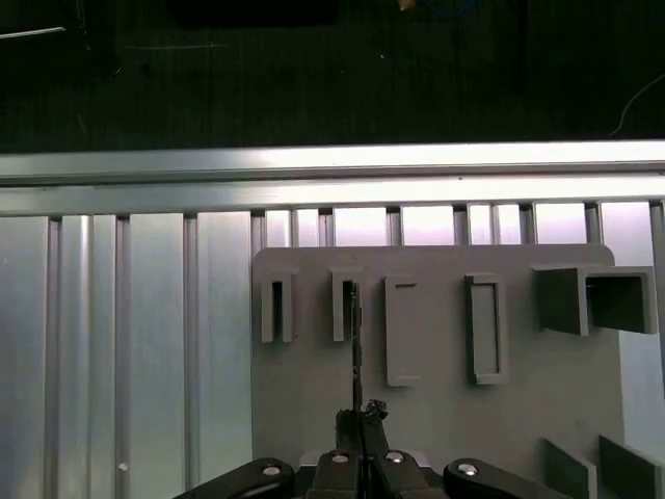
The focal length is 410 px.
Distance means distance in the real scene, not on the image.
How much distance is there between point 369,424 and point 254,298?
4.32 inches

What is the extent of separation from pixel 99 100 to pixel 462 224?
1131 mm

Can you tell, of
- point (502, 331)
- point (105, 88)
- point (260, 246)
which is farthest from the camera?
point (105, 88)

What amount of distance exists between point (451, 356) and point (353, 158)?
12.5cm

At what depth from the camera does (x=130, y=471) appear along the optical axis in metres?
0.23

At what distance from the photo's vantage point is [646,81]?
110.4cm

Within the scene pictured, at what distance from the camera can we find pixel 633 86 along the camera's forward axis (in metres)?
1.10

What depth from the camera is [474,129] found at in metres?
1.07

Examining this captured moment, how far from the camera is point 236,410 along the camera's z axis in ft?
0.76

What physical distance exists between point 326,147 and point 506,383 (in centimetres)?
16.9

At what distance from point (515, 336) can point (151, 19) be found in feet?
3.99

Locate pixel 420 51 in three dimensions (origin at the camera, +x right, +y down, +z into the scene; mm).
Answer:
(236, -538, 1081)

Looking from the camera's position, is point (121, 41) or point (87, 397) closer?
point (87, 397)

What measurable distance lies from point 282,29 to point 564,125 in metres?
0.79

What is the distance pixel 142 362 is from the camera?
0.23 metres

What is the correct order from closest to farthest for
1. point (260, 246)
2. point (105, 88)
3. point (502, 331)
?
point (502, 331) < point (260, 246) < point (105, 88)

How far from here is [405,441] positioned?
22.6cm

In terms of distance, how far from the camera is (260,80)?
106.2 cm

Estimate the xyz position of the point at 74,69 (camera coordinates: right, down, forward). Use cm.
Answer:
(-67.2, -48.7, 106.5)

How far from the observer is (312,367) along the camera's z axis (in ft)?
0.75

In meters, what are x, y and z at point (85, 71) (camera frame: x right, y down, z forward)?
(-0.641, -0.481, 1.064)

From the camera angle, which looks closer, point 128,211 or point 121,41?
point 128,211
